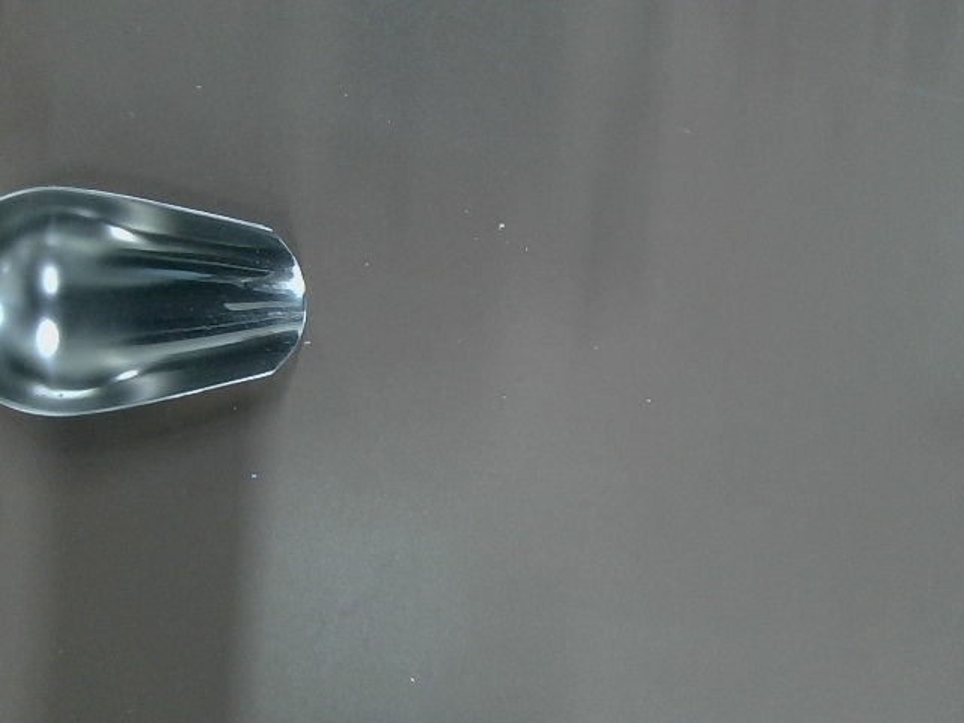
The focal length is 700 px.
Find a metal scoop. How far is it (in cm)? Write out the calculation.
Pixel: (139, 302)
Endpoints: (152, 202), (152, 401)
Size in the image = 401 - 202 = 199 px
Real size ~ 9.1 cm
Distance from the camera = focal length * real size / size in the image = 700 * 9.1 / 199 = 32.0 cm
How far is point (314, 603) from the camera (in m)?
0.358
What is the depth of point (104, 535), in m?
0.343
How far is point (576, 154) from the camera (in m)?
0.360
